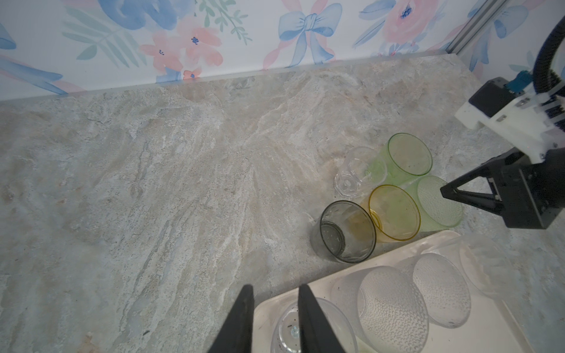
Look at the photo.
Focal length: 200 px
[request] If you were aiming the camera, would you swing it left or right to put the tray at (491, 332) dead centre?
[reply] right
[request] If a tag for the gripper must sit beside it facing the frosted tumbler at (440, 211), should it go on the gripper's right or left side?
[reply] right
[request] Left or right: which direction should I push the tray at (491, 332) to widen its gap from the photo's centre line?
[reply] right
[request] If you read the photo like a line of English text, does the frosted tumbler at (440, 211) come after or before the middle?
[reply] after
